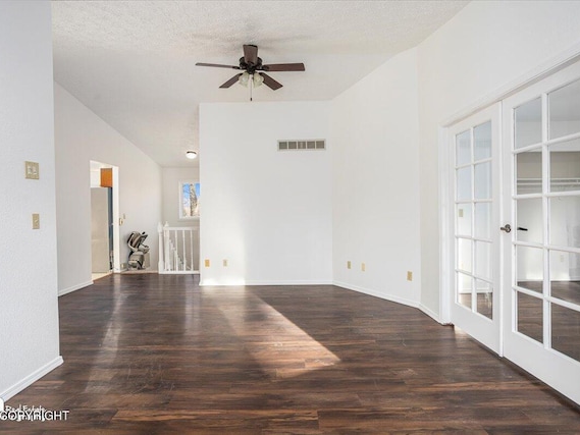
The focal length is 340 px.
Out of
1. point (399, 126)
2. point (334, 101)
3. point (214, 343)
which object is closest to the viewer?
point (214, 343)

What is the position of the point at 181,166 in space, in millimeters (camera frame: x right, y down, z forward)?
(-3053, -1439, 9550)

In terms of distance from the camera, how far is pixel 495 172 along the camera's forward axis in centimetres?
273

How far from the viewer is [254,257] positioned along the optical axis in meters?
5.51

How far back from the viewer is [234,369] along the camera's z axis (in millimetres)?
2496

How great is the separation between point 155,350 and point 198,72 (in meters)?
3.52

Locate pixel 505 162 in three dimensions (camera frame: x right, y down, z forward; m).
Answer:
(1.64, -0.42, 2.63)

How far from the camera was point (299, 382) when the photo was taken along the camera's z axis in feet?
7.53

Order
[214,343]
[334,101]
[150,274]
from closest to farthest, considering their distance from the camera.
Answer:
[214,343] → [334,101] → [150,274]

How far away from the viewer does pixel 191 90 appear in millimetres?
5022

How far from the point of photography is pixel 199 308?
13.6 feet

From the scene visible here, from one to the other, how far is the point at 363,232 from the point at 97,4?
3.94 m

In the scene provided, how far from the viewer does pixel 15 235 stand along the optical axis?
220cm

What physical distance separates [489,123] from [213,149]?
12.9 ft

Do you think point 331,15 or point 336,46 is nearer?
point 331,15

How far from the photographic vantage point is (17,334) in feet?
7.23

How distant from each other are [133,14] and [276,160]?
2.83 metres

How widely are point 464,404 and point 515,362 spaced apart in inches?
31.1

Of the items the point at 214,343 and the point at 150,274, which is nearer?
the point at 214,343

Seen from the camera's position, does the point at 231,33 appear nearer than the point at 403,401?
No

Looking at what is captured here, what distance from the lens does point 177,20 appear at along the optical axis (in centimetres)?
332

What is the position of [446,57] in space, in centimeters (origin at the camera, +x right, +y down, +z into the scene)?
(153, -156, 335)

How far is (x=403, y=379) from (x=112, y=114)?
5982 mm
